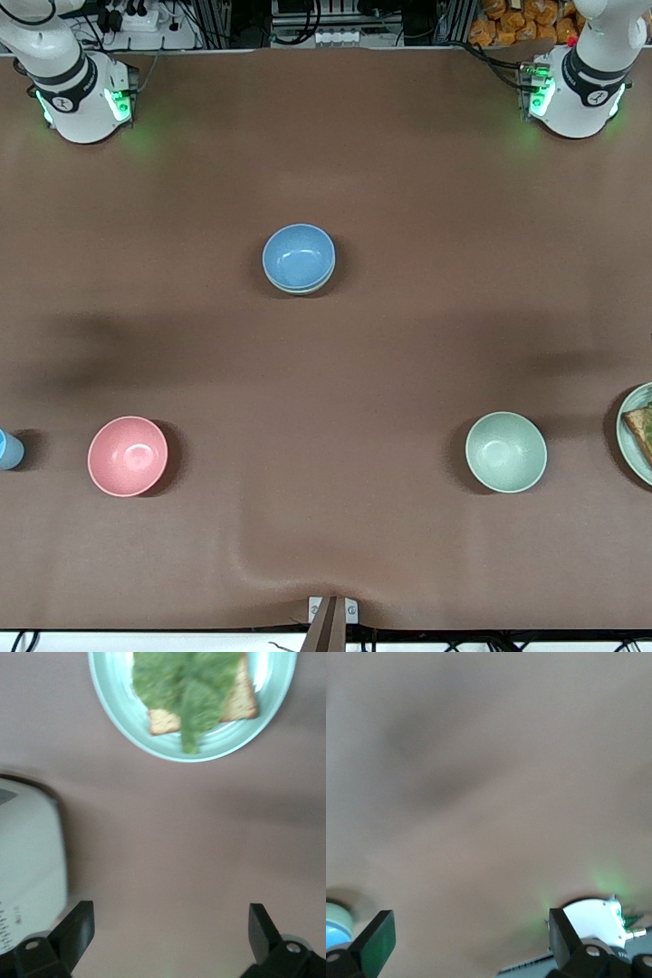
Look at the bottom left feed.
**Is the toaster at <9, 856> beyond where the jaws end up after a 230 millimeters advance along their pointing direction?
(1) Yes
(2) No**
(2)

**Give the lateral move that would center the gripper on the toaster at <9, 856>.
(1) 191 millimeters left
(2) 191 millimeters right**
(1)

